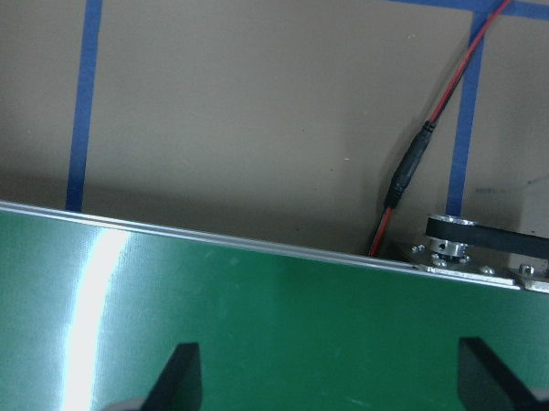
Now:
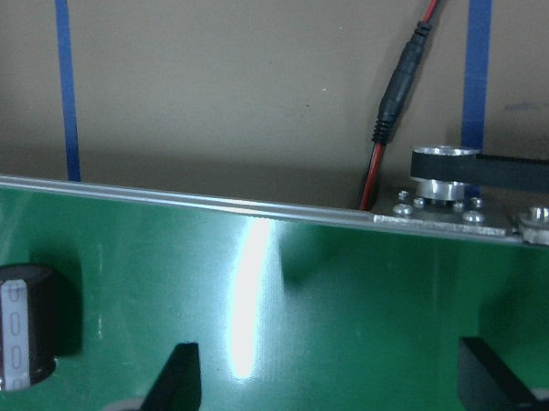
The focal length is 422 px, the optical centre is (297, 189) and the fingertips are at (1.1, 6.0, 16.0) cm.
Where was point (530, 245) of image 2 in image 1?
[527, 291]
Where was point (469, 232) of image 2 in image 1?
[486, 280]
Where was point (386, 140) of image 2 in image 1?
[396, 205]
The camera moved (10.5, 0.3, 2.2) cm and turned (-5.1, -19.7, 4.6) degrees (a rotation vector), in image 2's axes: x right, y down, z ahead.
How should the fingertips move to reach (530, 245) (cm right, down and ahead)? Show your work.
In image 1: (527, 291)
Lens distortion: small
With the camera's turn undone = (527, 291) rotated by (5.1, 19.7, -4.6) degrees = (772, 246)
Shift in x = 772 - 530 = 242 px
Pixels from centre = 772 - 297 = 475 px
Depth = (focal length × move right - pixels from centre × move ahead) / shift = (422 × 10.5 - 475 × 2.2) / 242 = (4431 - 1045) / 242 = 3386 / 242 = 14.0 cm
Right of the camera = (x - centre x) × depth / focal length = (530 - 297) × 14.0 / 422 = 7.7 cm
Down from the camera = (y - centre y) × depth / focal length = (245 - 189) × 14.0 / 422 = 1.9 cm
From the fingertips = (right, down, depth) - fingertips = (7.7, 1.9, 14.0) - (1.1, 6.0, 16.0) = (6.6, -4.1, -2.0) cm
Would the fingertips close on that exact spot? no
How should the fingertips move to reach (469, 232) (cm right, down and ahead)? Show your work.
In image 1: (486, 280)
Lens distortion: small
With the camera's turn undone = (486, 280) rotated by (5.1, 19.7, -4.6) degrees = (704, 234)
Shift in x = 704 - 469 = 235 px
Pixels from centre = 704 - 297 = 407 px
Depth = (focal length × move right - pixels from centre × move ahead) / shift = (422 × 10.5 - 407 × 2.2) / 235 = (4431 - 895.4) / 235 = 3535.6 / 235 = 15.0 cm
Right of the camera = (x - centre x) × depth / focal length = (469 - 297) × 15.0 / 422 = 6.1 cm
Down from the camera = (y - centre y) × depth / focal length = (232 - 189) × 15.0 / 422 = 1.5 cm
From the fingertips = (right, down, depth) - fingertips = (6.1, 1.5, 15.0) - (1.1, 6.0, 16.0) = (5.0, -4.5, -1.0) cm
Would the fingertips close on that exact spot? no
